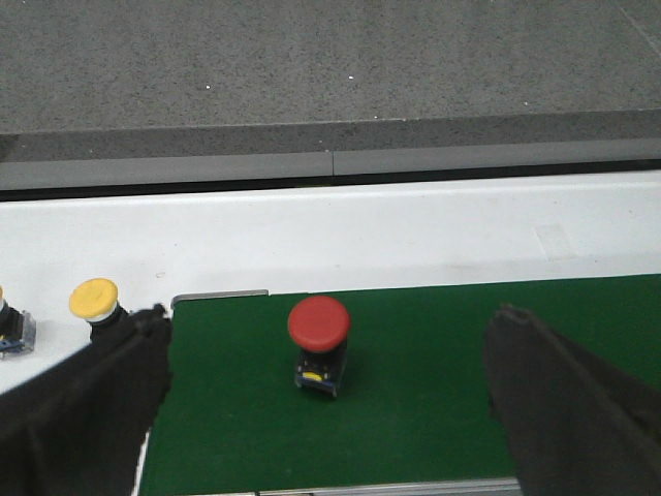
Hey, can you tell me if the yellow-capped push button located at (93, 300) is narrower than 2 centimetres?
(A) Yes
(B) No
B
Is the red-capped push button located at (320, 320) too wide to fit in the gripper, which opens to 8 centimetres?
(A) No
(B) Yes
A
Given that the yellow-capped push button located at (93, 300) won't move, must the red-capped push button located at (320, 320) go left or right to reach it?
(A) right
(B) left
B
